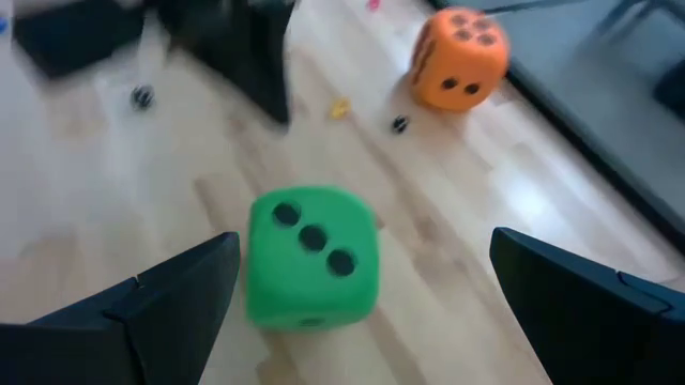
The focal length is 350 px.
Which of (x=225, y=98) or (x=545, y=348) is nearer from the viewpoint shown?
(x=545, y=348)

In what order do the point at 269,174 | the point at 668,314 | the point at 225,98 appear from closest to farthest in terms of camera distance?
the point at 668,314 → the point at 269,174 → the point at 225,98

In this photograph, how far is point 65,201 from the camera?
0.871 ft

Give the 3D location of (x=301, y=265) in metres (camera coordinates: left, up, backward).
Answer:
(0.022, -0.042, -0.195)

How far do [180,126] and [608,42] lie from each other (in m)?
3.072

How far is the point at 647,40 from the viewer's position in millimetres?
2387

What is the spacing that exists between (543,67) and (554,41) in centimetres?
36.3

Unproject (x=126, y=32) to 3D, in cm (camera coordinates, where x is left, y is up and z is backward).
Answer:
(8.9, 6.5, -14.3)

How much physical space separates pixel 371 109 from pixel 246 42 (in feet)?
0.702

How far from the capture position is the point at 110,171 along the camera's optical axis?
0.936ft

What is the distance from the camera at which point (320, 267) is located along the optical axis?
0.644ft

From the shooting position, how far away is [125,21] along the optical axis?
0.467 ft

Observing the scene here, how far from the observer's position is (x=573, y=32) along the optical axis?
7.924ft

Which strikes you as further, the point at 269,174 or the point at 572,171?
the point at 572,171

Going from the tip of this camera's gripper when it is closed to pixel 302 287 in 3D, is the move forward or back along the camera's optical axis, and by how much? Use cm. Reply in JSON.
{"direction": "forward", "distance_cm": 8.0}

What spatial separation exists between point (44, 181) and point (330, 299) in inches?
9.80

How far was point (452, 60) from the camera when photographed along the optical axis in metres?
0.344

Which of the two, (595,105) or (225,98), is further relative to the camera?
(595,105)

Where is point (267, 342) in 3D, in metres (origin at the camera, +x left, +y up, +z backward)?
(0.051, -0.106, -0.243)

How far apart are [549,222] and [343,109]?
0.785 ft

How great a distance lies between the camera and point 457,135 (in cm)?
38.8

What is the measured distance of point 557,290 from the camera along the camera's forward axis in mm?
80

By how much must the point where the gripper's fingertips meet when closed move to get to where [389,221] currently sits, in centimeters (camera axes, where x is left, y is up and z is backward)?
(-3.3, -0.9, -20.3)

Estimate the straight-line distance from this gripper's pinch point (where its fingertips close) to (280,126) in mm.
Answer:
139

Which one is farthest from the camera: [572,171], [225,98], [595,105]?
[595,105]

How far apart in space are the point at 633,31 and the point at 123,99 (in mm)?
3269

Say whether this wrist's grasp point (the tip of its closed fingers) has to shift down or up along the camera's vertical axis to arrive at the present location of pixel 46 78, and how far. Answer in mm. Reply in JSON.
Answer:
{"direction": "up", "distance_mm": 62}
